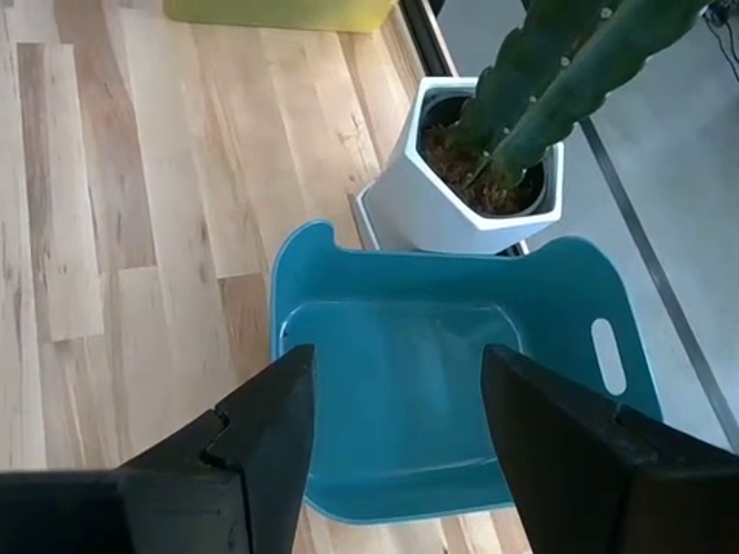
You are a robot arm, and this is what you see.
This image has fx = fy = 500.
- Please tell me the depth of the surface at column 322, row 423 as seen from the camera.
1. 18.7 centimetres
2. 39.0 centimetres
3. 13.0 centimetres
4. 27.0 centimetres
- 2. 39.0 centimetres
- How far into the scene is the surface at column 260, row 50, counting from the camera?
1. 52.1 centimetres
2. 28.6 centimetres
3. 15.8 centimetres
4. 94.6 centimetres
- 1. 52.1 centimetres
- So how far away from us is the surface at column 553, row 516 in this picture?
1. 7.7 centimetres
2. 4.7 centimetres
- 1. 7.7 centimetres
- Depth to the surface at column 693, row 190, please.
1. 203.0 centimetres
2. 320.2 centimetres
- 1. 203.0 centimetres
